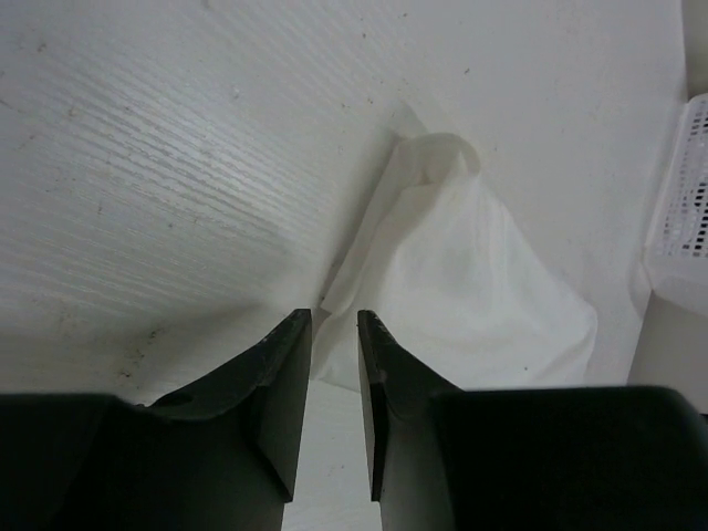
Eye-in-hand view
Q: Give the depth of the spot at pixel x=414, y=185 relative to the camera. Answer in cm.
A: 17.9
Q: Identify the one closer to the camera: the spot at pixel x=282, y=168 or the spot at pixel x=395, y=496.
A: spot at pixel x=395, y=496
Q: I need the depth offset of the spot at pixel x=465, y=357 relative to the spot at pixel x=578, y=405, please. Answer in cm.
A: 21.6
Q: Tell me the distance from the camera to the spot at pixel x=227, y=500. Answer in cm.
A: 6.5
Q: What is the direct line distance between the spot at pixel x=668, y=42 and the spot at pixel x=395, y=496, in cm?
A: 66.1
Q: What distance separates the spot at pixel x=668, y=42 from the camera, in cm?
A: 51.1
